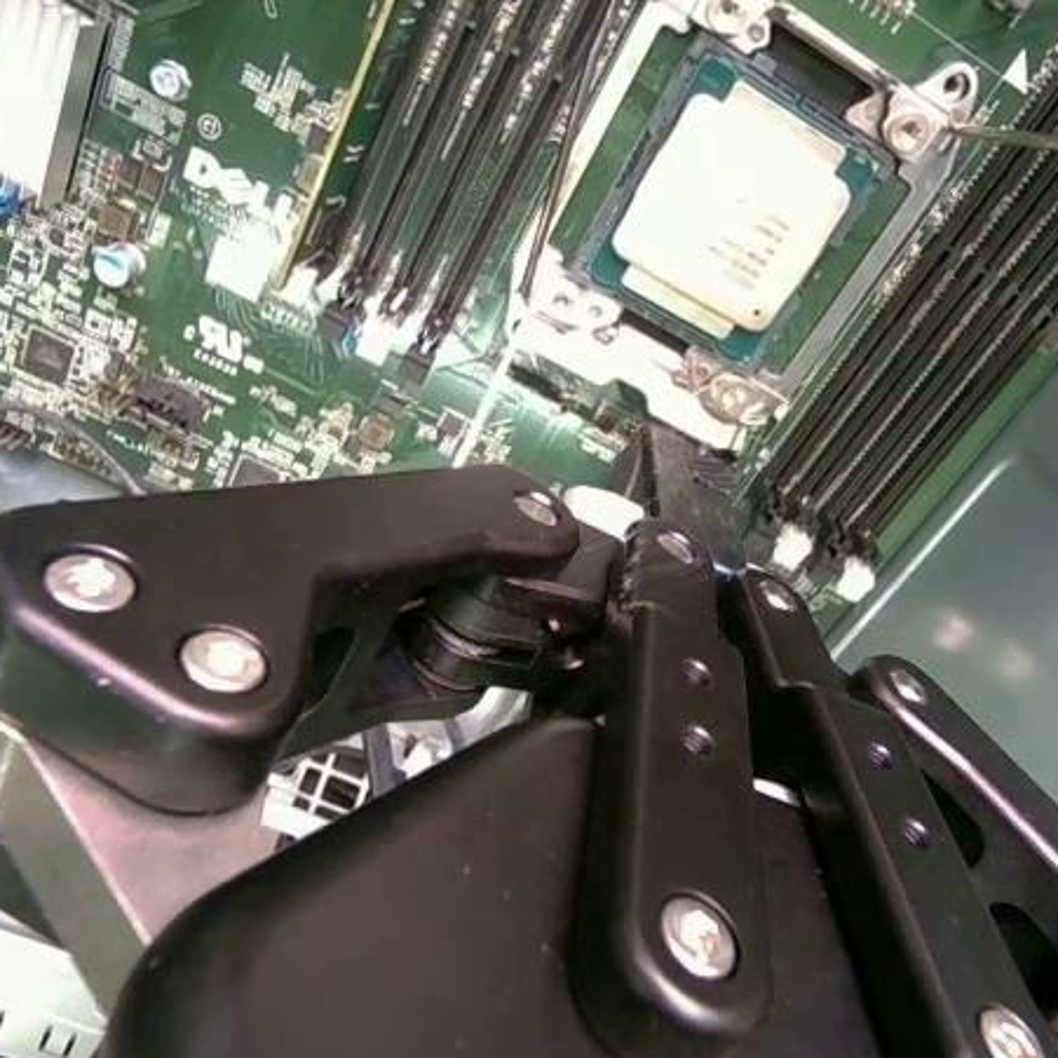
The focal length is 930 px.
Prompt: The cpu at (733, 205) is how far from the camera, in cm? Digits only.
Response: 20.4

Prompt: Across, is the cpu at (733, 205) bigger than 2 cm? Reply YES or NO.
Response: YES

